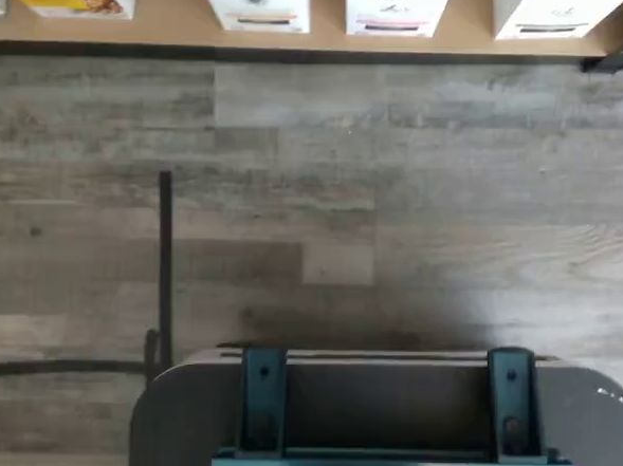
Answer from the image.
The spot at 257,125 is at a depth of 38 inches.
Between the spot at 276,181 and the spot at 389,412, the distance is 18 inches.
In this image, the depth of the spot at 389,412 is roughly 24 inches.
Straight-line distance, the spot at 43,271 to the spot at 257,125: 15 inches.
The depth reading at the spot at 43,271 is 38 inches.
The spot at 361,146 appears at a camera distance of 38 inches.
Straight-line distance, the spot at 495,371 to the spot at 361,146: 18 inches.
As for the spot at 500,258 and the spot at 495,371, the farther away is the spot at 500,258.
